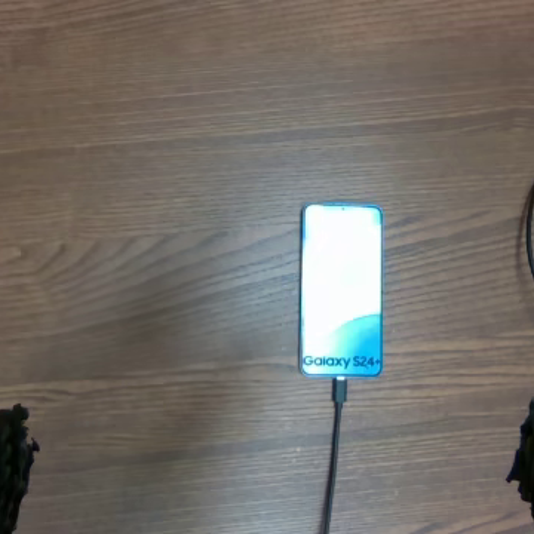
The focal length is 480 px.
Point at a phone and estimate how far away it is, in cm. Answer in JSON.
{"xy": [341, 227], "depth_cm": 44.9}
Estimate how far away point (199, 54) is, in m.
0.466
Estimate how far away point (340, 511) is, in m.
0.433
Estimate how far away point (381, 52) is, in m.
0.479
